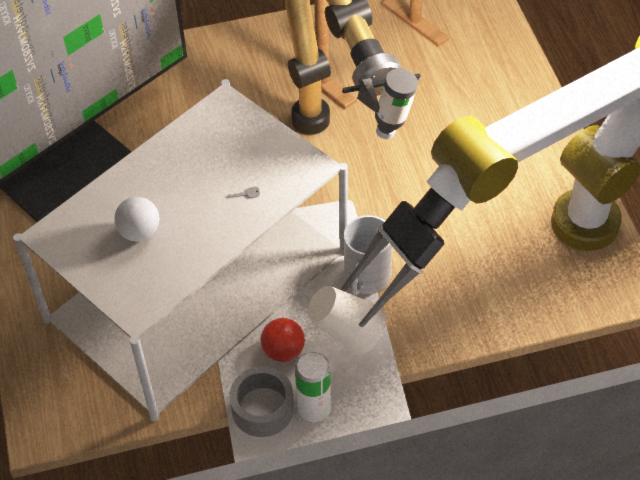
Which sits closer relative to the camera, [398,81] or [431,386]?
[398,81]

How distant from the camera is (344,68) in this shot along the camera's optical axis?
2397 mm

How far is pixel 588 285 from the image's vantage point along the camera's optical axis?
6.848 feet

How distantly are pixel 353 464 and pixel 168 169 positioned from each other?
728 mm

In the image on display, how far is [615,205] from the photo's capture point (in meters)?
2.143

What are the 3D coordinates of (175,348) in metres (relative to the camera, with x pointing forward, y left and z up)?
(2.017, 0.236, -0.177)

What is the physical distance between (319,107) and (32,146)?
0.519m

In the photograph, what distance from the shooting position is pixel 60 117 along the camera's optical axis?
2.154 m

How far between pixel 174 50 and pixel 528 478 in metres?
1.111

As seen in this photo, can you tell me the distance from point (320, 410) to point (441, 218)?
353 mm

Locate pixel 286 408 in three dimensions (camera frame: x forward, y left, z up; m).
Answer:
(1.902, 0.052, -0.259)

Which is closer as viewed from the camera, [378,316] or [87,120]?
[378,316]

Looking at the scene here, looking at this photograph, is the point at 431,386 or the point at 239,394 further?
the point at 431,386

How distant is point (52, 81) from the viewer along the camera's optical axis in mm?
2085

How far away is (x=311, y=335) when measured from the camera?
6.679 ft

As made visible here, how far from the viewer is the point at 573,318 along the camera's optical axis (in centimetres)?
204.9

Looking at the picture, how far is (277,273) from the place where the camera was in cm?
210.2
